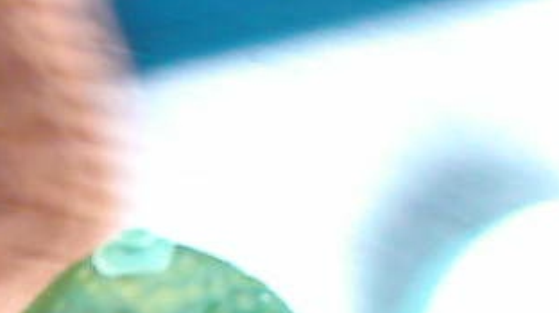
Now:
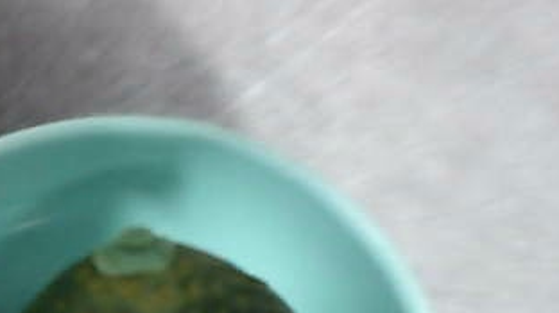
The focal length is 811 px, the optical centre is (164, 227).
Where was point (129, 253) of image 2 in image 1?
moved
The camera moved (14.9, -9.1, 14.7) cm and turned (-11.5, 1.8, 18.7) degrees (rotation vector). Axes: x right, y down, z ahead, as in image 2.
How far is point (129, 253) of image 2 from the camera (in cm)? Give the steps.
Match in image 1: it moved, so can't triangulate
Depth ≈ 9.1 cm
